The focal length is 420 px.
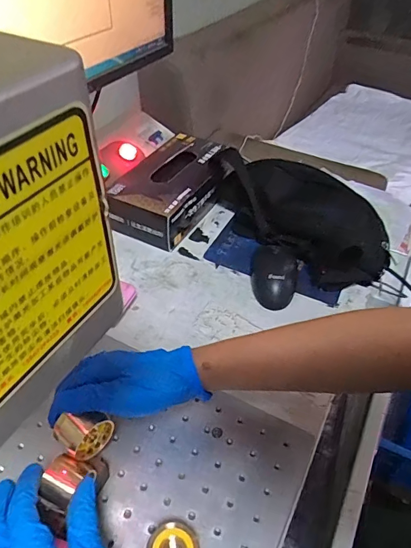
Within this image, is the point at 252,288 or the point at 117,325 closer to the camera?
the point at 117,325

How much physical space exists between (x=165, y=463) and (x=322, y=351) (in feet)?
0.599

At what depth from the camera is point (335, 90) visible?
6.027 feet

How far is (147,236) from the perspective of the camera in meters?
0.621

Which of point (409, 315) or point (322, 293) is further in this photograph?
point (322, 293)

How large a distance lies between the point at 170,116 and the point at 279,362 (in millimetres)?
1090

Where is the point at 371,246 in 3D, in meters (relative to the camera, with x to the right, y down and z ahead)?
(0.227, -0.037, 0.578)

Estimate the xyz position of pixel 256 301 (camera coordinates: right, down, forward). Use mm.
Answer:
(68, 36, 555)

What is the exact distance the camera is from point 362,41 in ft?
5.566

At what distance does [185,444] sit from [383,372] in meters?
0.197

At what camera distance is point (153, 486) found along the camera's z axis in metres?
0.384

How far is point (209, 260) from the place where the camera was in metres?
0.613

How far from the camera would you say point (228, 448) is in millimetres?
411

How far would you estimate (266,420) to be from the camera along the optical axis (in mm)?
434

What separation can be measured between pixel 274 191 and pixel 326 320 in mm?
291

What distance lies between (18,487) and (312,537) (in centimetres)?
28.1

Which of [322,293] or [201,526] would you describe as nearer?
[201,526]

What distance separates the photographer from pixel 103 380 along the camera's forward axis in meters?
0.340

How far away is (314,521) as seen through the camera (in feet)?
1.386

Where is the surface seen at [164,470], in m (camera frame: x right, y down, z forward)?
(-0.038, 0.184, 0.394)

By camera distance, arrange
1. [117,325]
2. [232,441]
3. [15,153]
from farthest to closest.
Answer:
1. [117,325]
2. [232,441]
3. [15,153]

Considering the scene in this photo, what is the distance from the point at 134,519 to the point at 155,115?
3.804 ft

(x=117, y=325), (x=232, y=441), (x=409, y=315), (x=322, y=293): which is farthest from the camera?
(x=322, y=293)
